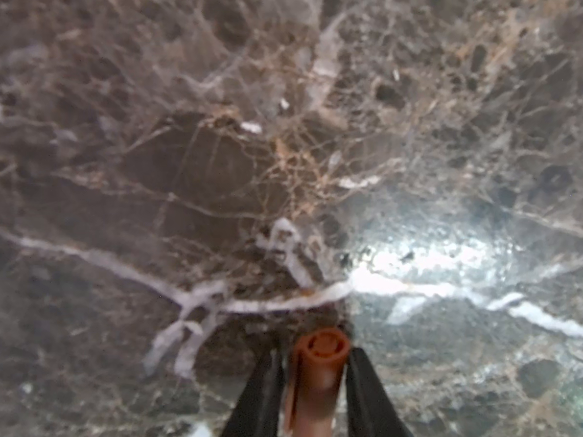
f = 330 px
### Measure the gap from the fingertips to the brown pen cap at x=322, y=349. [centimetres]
about 1.1 centimetres

